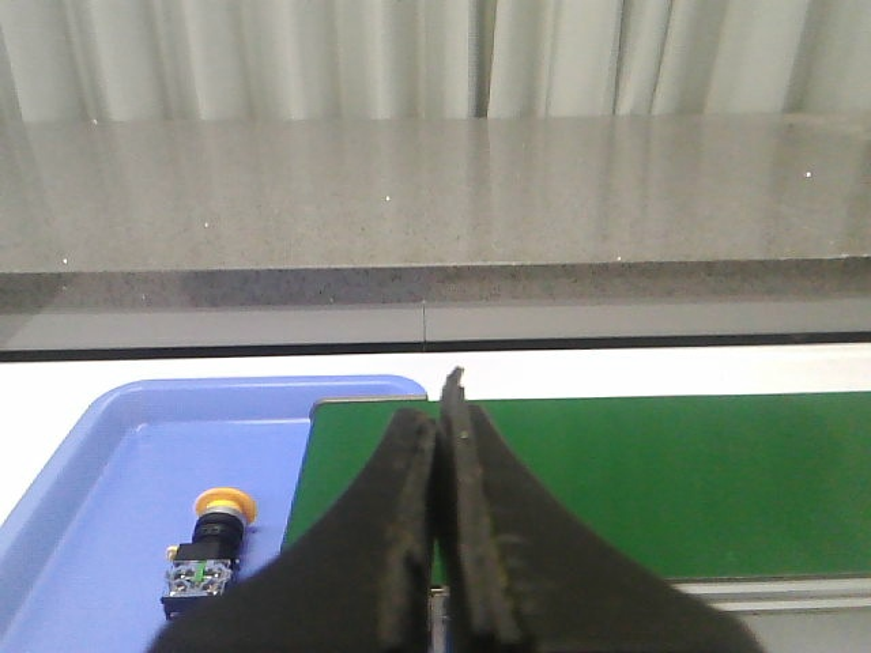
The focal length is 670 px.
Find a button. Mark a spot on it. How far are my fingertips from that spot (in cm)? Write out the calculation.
Where the fingertips would meet: pixel (433, 490), depth ≈ 11.6 cm
Button: pixel (208, 548), depth ≈ 38.2 cm
Ahead = object depth − fingertip depth = 38.2 − 11.6 = 26.6 cm
Right of the fingertips ≈ -12.8 cm
Down from the fingertips ≈ 10.8 cm
Total distance = √(ahead² + right² + down²) = √(26.6² + (-12.8)² + 10.8²) = 31.4 cm
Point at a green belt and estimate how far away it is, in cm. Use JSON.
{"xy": [653, 476], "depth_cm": 38.8}
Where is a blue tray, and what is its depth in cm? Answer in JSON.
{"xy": [82, 491], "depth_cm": 45.7}
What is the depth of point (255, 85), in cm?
107.7
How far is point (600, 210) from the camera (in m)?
0.698
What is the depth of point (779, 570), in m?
0.330
